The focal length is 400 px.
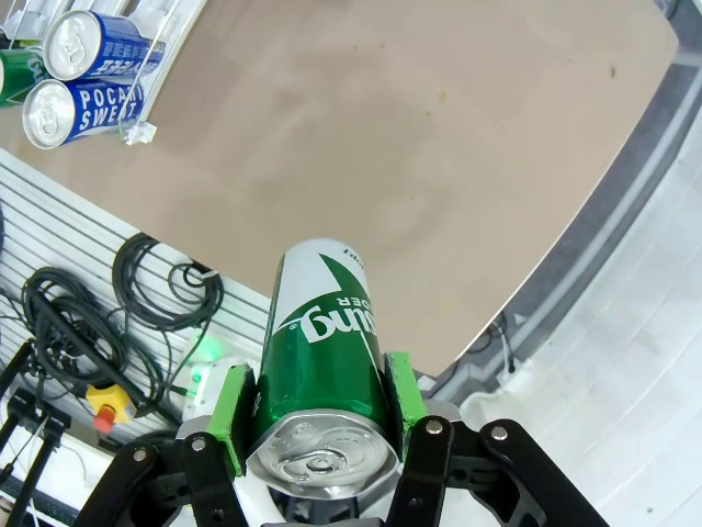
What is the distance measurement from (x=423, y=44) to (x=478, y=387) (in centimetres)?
164.7

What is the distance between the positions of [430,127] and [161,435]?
2.468 feet

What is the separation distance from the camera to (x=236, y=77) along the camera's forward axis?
13.41 inches

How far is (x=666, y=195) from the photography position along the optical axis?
1281mm

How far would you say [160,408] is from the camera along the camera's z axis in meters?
0.652

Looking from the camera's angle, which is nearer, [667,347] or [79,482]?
[79,482]

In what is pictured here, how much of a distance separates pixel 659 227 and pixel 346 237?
152.5 centimetres

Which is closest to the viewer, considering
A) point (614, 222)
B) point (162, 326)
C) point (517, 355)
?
point (162, 326)

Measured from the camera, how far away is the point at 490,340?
163.7cm

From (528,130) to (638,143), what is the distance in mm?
1428

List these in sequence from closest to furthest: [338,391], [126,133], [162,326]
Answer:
[338,391] < [126,133] < [162,326]

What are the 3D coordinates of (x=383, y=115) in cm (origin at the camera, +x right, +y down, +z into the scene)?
(3.1, -15.5, 37.3)

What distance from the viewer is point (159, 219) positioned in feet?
1.296

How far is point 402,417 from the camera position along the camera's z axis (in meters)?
0.109

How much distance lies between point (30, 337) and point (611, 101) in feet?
3.377

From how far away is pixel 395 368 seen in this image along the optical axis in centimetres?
13.2

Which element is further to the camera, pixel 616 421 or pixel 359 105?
pixel 616 421

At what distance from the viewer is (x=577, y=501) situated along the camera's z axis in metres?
0.070

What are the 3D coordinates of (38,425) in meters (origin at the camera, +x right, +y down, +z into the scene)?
(-0.670, 0.328, 0.616)

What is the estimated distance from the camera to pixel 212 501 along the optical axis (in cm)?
7.6

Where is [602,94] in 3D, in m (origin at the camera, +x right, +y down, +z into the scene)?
(0.299, -0.211, 0.374)

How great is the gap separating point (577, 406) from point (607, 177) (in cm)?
92.7

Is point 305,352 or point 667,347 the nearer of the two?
point 305,352
